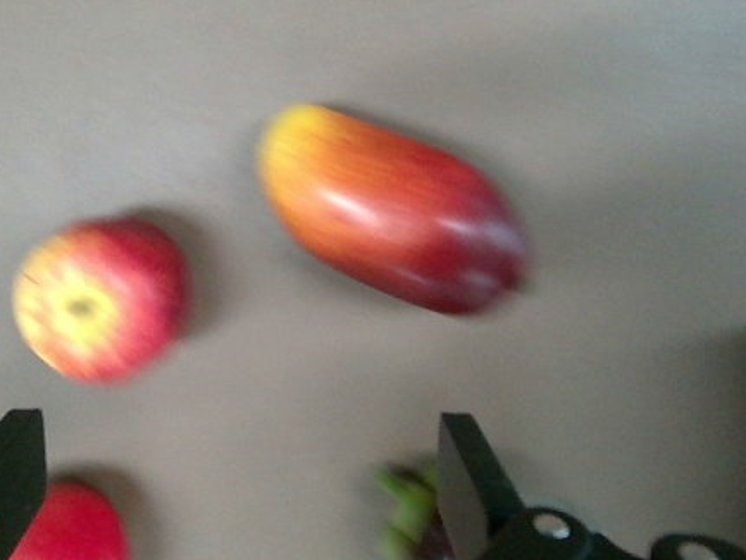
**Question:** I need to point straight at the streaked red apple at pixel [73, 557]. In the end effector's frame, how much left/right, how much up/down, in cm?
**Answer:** The gripper should go 8.4 centimeters left and 11.1 centimeters down.

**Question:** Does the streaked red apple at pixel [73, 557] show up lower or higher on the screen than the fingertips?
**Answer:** The streaked red apple at pixel [73, 557] is lower in the photo.

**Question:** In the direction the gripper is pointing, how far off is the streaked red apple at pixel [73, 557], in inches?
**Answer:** 4.8 inches more.

